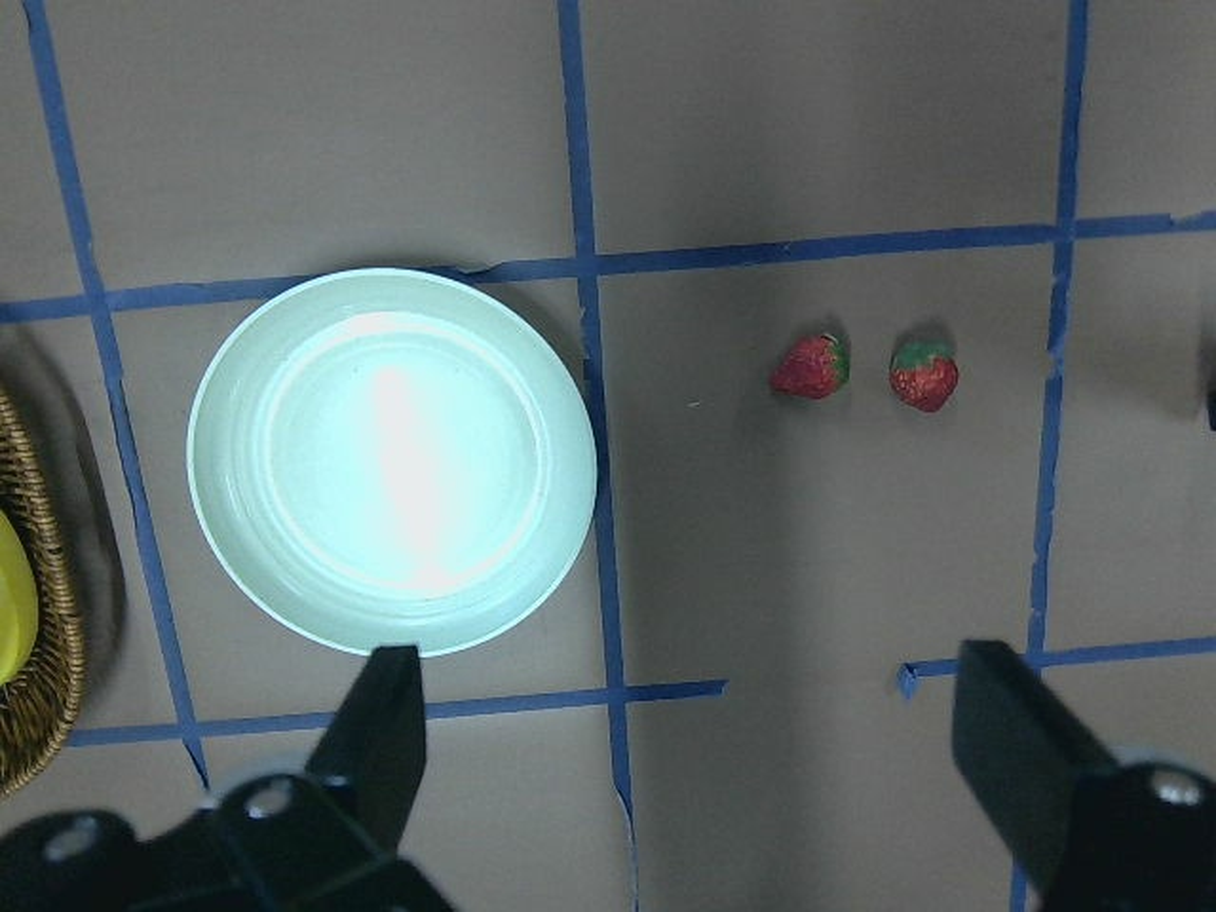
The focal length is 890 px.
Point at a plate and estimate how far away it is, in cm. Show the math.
Location: (390, 445)
Endpoints: (189, 462), (595, 462)
Apparent span = 595 - 189 = 406 px
Real span ≈ 19.7 cm
Depth = focal length × real span / apparent span = 890 × 19.7 / 406 = 43.2 cm
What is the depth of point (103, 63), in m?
0.401
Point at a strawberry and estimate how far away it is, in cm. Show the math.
Location: (812, 371)
Endpoints: (781, 366), (848, 366)
Apparent span = 848 - 781 = 67 px
Real span ≈ 3.2 cm
Depth = focal length × real span / apparent span = 890 × 3.2 / 67 = 42.5 cm
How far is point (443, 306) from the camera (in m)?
0.422
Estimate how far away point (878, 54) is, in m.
0.415
